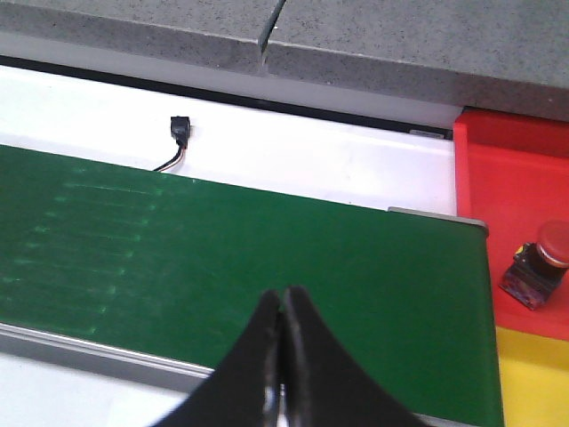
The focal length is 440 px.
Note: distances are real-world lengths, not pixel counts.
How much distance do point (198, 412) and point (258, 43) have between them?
434mm

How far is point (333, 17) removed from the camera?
0.483 m

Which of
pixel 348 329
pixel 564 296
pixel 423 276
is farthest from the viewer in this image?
pixel 564 296

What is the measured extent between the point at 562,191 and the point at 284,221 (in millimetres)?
313

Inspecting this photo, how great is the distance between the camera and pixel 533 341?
1.092 feet

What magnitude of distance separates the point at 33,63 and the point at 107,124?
160 millimetres

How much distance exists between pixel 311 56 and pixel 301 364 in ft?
1.364

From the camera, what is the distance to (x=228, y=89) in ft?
1.726

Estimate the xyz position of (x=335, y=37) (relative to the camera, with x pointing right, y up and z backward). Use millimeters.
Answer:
(56, 173, -459)

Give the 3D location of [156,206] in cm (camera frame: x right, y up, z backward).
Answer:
(-9.9, -0.3, -34.5)

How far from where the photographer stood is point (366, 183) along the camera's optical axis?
45.9 centimetres

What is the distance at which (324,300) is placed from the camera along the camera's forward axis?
30.1 cm

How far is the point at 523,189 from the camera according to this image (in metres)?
0.459

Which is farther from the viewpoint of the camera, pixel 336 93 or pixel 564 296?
pixel 336 93

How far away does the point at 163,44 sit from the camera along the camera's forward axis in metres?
0.479

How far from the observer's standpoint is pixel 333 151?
487 mm

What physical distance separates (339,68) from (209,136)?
0.524ft

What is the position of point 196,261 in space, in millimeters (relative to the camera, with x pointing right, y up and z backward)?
(-62, -42, -317)

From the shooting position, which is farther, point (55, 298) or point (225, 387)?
point (55, 298)

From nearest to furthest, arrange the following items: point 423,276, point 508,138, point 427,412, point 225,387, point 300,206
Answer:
point 225,387, point 427,412, point 423,276, point 300,206, point 508,138

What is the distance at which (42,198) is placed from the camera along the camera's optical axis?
347mm

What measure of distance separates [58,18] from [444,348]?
501 mm
